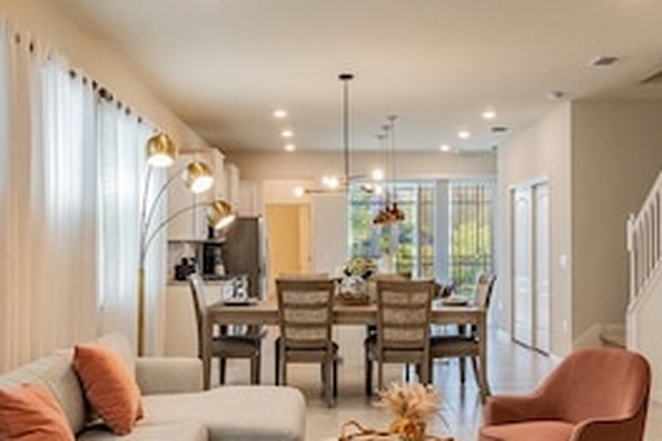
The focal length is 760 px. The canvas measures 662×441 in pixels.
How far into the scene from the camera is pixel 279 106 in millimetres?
8067

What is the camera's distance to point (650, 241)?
6470mm

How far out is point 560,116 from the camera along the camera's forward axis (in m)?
8.17

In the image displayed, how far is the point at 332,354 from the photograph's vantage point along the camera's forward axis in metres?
5.94

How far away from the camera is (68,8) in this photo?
467 cm

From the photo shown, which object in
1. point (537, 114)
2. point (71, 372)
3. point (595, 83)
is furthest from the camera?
point (537, 114)

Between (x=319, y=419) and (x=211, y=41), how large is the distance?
2.83m

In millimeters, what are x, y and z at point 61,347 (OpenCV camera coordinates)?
(-1584, 750, 4429)

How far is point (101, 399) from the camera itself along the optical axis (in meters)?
3.57

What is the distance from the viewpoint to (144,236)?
617cm

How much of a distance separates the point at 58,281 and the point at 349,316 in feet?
8.21

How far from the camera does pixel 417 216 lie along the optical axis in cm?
1192

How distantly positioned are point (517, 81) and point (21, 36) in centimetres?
439

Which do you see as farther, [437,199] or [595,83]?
[437,199]

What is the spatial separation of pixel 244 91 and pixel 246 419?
162 inches

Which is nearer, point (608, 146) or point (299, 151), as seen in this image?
point (608, 146)

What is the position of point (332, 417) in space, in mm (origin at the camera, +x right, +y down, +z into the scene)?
(10, 1465, 5542)

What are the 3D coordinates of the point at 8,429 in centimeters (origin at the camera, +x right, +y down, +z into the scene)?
(-115, 75, 268)

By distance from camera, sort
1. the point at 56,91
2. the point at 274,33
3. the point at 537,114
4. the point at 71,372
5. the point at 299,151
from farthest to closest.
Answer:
the point at 299,151, the point at 537,114, the point at 274,33, the point at 56,91, the point at 71,372

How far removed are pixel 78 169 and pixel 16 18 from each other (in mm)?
1073

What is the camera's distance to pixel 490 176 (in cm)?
1180

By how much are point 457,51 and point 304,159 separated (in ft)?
20.1

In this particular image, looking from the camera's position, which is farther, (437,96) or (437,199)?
(437,199)
